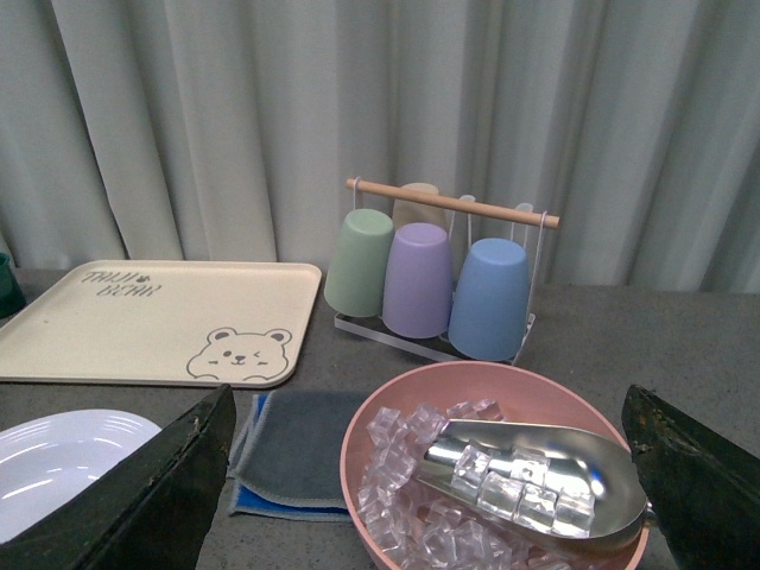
Please report the distance between the fingertips and the metal scoop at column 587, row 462.
[A] 6.4 inches [B] 10.3 inches
[B]
Need the left-right offset of the cloth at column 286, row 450 wrt the fingertips.
[A] left 3.7 inches [B] right 3.7 inches
[A]
Along the approach direction, how far is the green cup at column 354, row 282 past the fingertips?
[A] 32.6 inches [B] 14.9 inches [C] 22.1 inches
[B]
Left/right offset of the green cup at column 354, row 282 with respect to the end effector?
[A] right 1.5 inches [B] left 1.5 inches
[B]
how far is the cloth off the gripper line vertically in the hand cam
[A] up 10.7 inches [B] down 10.7 inches
[B]
